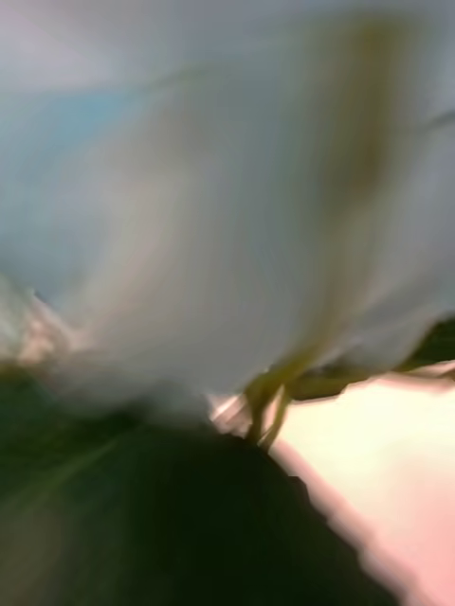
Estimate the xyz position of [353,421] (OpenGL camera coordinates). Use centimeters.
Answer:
(16.0, -14.4, -45.5)

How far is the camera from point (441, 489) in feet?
1.139

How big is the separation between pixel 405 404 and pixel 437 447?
59 mm

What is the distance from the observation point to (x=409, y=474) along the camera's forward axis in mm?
374

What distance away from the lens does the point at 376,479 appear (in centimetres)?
39.3

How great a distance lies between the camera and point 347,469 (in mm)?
422

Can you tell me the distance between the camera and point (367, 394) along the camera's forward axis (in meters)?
0.466

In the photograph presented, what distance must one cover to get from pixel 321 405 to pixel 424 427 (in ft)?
0.449

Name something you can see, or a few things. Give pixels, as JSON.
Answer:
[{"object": "bloom", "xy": [218, 190]}]

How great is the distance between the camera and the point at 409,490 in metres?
0.365

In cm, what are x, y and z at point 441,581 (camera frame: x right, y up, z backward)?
(18.2, -23.1, -30.7)

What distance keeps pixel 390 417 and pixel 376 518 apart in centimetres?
10.9

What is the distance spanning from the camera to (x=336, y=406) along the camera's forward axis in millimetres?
485

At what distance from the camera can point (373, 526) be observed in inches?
14.43
